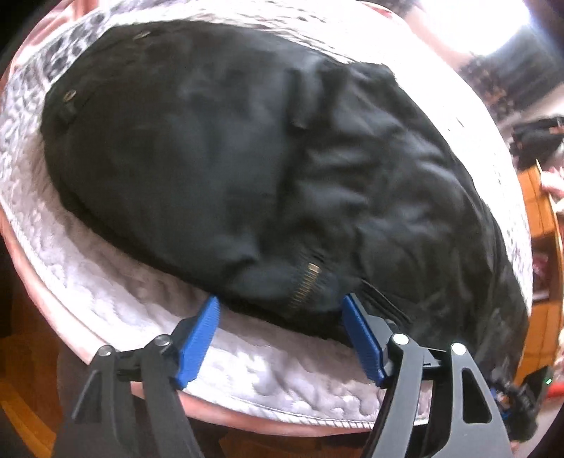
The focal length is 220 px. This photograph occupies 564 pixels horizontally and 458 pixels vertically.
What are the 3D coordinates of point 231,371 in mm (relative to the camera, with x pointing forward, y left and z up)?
(116, 31, -83)

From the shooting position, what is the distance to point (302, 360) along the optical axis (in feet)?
0.442

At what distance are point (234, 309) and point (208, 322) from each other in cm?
4.1

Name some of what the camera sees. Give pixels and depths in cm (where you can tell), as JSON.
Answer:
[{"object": "brass zipper", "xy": [306, 285]}, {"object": "white quilted bed cover", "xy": [105, 282], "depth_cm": 10.6}]

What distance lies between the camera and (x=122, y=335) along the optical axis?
0.318 ft

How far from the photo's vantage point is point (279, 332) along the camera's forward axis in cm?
13.8

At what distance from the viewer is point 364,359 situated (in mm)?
76

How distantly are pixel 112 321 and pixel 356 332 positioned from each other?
141 mm

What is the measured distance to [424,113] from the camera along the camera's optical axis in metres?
0.185

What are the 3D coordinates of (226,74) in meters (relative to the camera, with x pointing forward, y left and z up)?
(0.124, 0.041, 0.124)

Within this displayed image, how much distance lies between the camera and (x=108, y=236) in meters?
0.118

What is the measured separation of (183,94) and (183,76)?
0.063 ft

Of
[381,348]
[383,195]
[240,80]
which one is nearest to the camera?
[381,348]

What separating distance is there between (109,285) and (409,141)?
0.276 m

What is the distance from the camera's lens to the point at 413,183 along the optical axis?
0.163 metres

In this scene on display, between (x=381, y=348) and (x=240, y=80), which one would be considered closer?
(x=381, y=348)

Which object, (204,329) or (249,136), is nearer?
(204,329)

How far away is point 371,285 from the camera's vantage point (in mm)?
149
